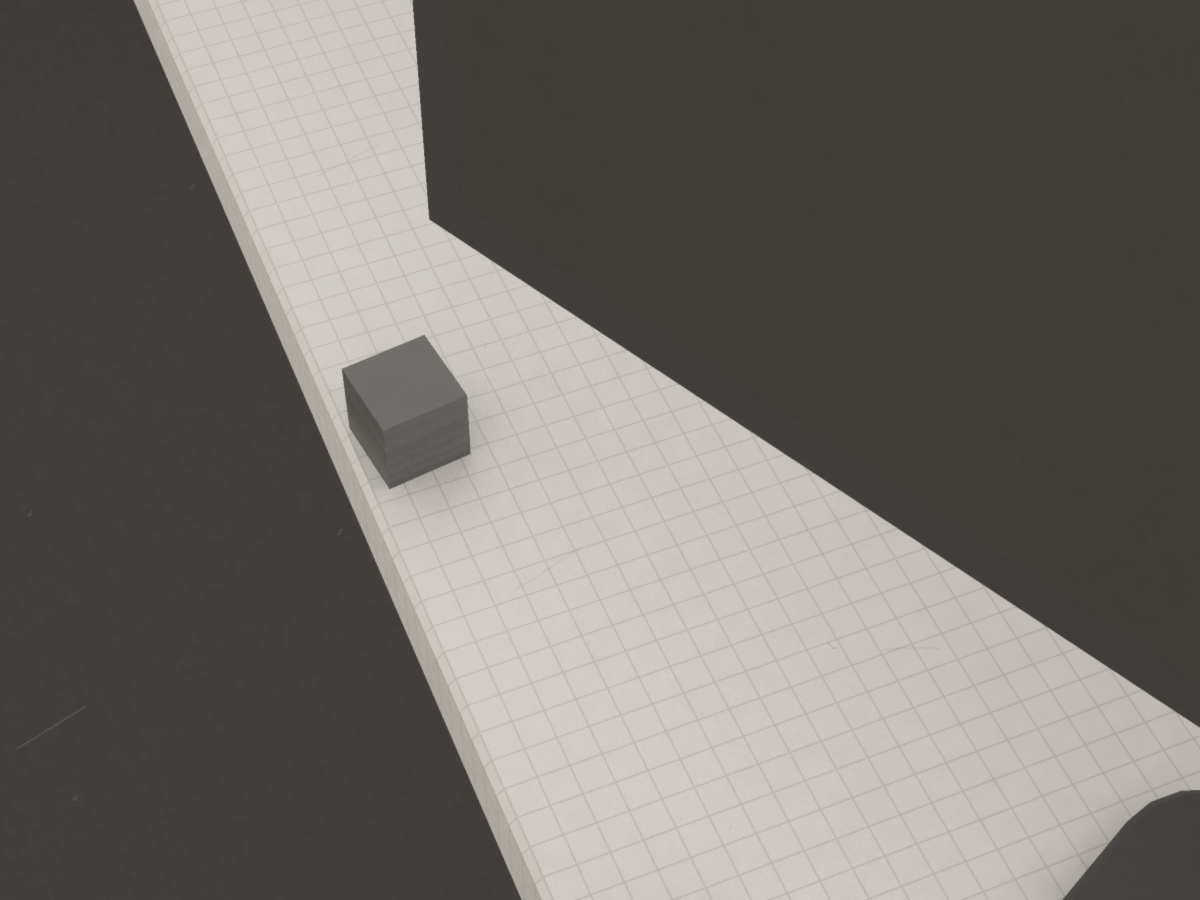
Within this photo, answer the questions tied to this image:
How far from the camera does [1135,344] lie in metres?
0.300

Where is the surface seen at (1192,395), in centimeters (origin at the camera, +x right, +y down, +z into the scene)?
(8.2, -0.7, 29.8)

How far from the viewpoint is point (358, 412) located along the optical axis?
1.828 ft

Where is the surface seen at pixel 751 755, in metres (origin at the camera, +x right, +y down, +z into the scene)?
(0.036, 0.072, 0.511)

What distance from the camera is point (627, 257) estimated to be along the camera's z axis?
374mm

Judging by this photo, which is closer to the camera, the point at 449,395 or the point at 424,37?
the point at 424,37

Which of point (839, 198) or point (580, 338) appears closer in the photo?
point (839, 198)

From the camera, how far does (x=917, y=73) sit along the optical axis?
29.7 cm

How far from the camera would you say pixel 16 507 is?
143.9cm

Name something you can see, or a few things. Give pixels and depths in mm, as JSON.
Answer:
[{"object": "block", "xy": [407, 411], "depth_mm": 546}]

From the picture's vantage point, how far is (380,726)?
1.334 metres

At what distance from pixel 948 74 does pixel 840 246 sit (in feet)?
0.145

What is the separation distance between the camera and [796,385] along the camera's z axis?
36.2 centimetres

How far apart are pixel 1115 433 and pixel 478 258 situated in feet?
1.057

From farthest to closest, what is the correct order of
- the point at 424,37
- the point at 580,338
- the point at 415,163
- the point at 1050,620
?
1. the point at 415,163
2. the point at 580,338
3. the point at 424,37
4. the point at 1050,620

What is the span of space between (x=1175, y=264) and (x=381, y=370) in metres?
0.299

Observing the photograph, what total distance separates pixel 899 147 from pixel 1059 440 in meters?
0.051

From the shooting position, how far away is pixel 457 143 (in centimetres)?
38.9
